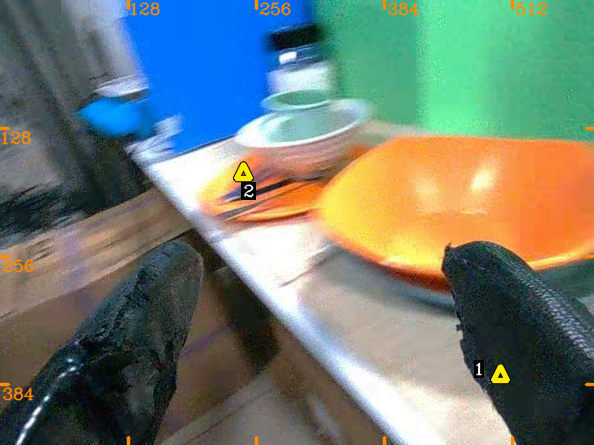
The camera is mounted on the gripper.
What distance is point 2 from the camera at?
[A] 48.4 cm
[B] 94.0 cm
A
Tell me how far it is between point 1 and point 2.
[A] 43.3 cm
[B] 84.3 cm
A
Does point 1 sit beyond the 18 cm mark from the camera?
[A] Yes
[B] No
B
